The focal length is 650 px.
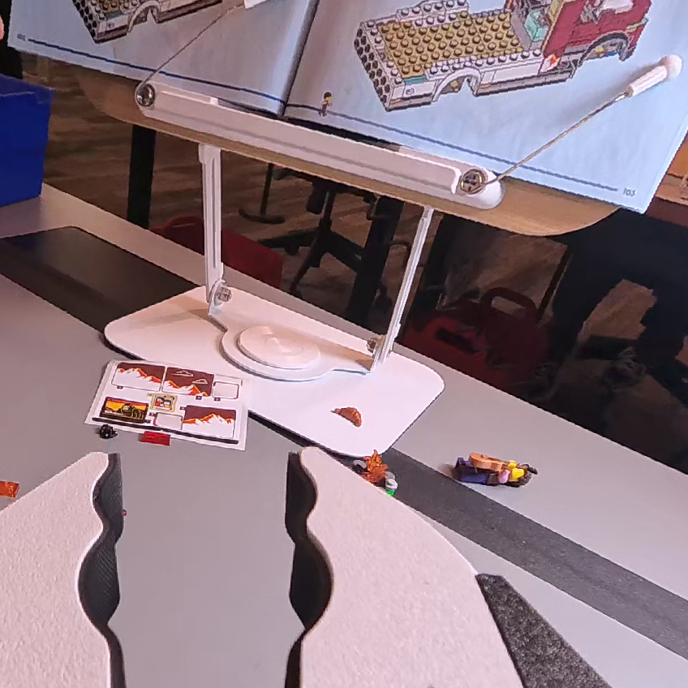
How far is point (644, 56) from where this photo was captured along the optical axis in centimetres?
37.1

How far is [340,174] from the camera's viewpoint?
39.6cm

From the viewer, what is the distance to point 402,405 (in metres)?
0.482

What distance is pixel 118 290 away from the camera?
21.68 inches

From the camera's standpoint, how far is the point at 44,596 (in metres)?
0.077

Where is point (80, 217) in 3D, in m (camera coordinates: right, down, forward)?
(-0.279, -0.126, 0.689)

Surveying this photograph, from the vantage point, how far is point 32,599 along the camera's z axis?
76mm

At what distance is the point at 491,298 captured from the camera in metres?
2.192

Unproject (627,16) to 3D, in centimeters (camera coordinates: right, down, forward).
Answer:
(11.8, -13.6, 37.0)

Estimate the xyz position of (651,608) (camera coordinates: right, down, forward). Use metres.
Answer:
(0.155, 0.141, 0.355)

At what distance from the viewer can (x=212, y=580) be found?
0.284 meters

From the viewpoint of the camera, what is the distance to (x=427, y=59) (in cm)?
37.5
